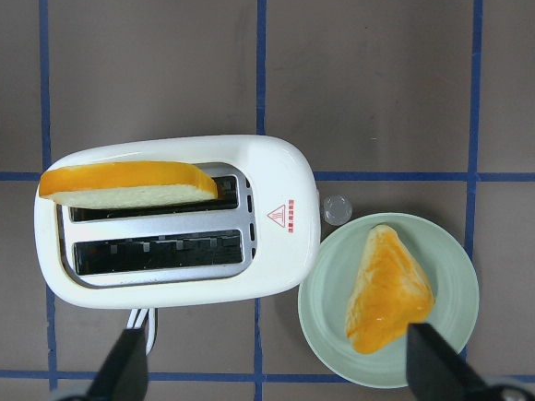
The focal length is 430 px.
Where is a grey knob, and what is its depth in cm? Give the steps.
Location: (338, 207)
Endpoints: (337, 195), (337, 226)
Span in the image = 226 - 195 = 31 px
True span ≈ 2.4 cm
Distance from the camera = focal length * true span / span in the image = 430 * 2.4 / 31 = 33.3 cm
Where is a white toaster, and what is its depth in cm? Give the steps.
Location: (279, 270)
Endpoints: (35, 234), (318, 210)
Span in the image = sqrt((318 - 35)^2 + (234 - 210)^2) = 284 px
True span ≈ 21.9 cm
Distance from the camera = focal length * true span / span in the image = 430 * 21.9 / 284 = 33.2 cm
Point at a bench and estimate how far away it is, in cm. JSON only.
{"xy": [157, 51], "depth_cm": 47.8}
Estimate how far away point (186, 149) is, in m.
0.325
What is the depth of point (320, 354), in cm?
47.8
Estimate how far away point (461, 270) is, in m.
0.476
